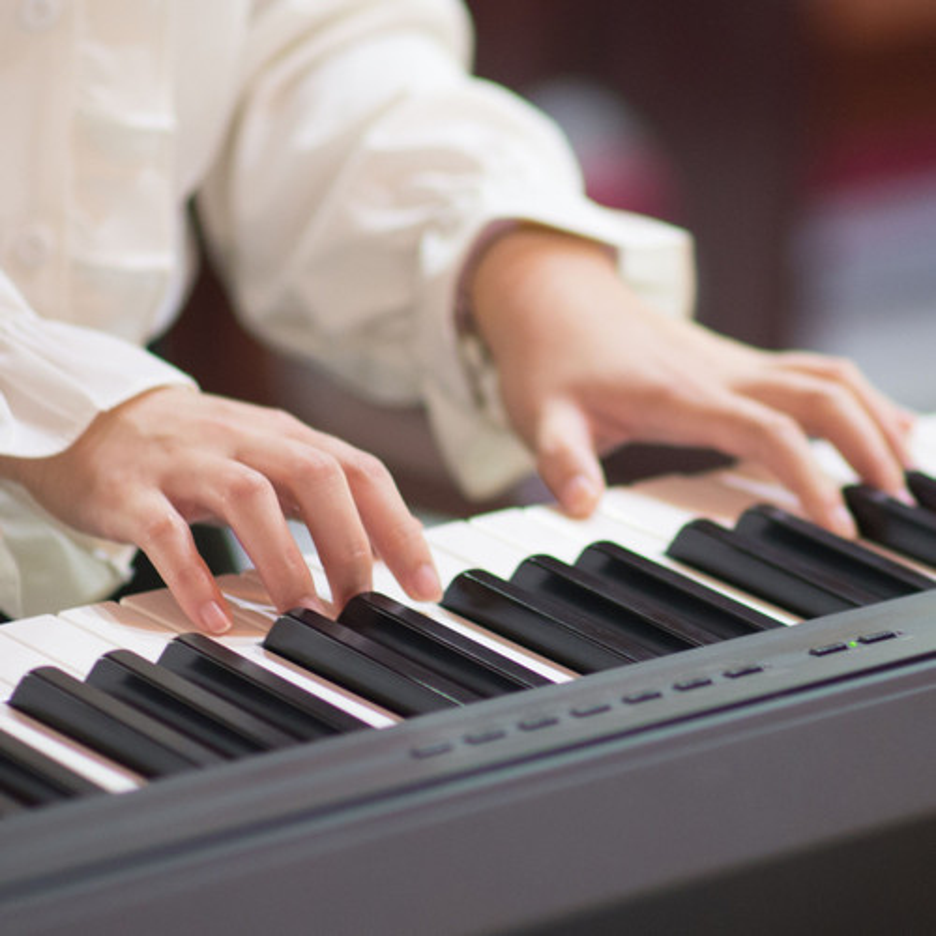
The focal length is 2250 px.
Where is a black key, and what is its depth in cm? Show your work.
Location: (107, 725)
Edge pixels: (19, 684), (218, 762)
Size in the image = sqrt((218 - 19)^2 + (762 - 684)^2) = 214 px
Real size: about 7.1 cm
Depth = focal length * real size / size in the image = 2250 * 7.1 / 214 = 74.6 cm
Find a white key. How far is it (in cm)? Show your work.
Location: (122, 628)
Edge pixels: (64, 611), (167, 643)
Size in the image = sqrt((167 - 64)^2 + (643 - 611)^2) = 108 px
Real size: about 4.0 cm
Depth = focal length * real size / size in the image = 2250 * 4.0 / 108 = 83.3 cm
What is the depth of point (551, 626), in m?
0.837
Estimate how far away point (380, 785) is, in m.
0.712
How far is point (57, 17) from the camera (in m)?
1.051
